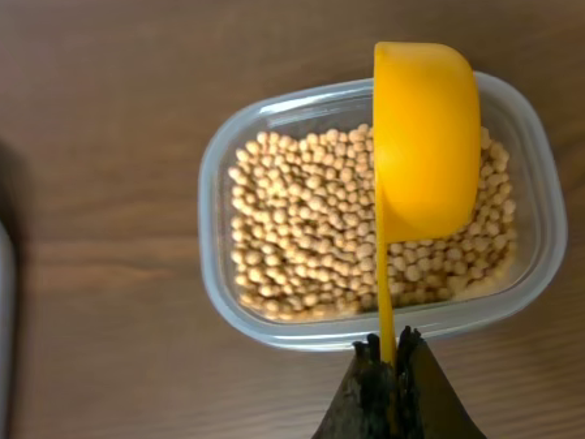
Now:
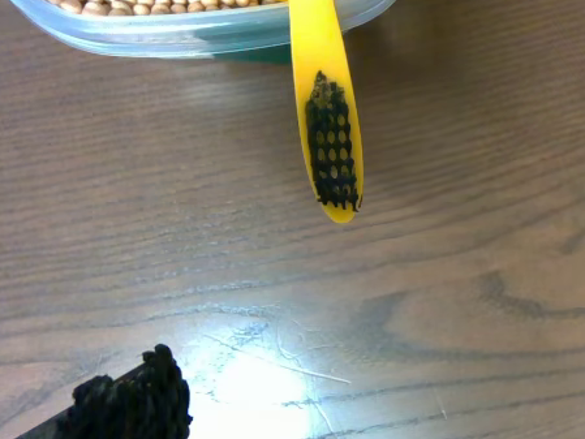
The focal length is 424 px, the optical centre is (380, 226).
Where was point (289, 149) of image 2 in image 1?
hidden
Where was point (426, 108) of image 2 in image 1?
[561, 350]
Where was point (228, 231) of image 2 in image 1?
out of view
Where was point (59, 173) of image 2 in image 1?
[218, 410]
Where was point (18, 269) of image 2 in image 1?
out of view
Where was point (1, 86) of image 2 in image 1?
[186, 331]
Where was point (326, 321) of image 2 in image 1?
out of view
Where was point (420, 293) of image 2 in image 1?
out of view
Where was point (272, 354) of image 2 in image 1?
out of view
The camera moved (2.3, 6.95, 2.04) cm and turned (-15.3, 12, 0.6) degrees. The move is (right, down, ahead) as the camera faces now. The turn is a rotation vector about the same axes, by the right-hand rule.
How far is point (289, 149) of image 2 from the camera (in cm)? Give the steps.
Same point in image 1: hidden, so can't triangulate
Depth ~ 23.3 cm
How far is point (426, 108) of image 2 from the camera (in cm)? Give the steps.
Same point in image 1: (561, 350)
Lens distortion: small
Without the rotation = (561, 350) rotated by (15.3, -12, -0.6) degrees = (459, 228)
Parallax in y = 228 - 108 = 120 px
Pixels from centre = 228 - 226 = 2 px
Depth = (focal length * move down - pixels from centre * move ahead) / parallax = (424 * 6.95 - 2 * 2.04) / 120 = (2946.8 - 4.08) / 120 = 2942.72 / 120 = 24.5 cm
